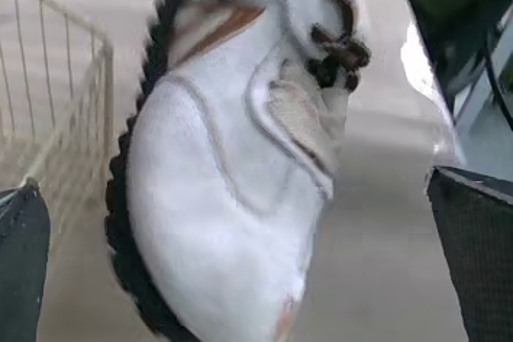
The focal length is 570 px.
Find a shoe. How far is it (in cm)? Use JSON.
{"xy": [220, 189], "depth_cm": 14.5}
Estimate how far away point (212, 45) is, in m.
0.167
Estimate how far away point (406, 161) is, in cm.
37.9
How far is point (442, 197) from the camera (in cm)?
9.5
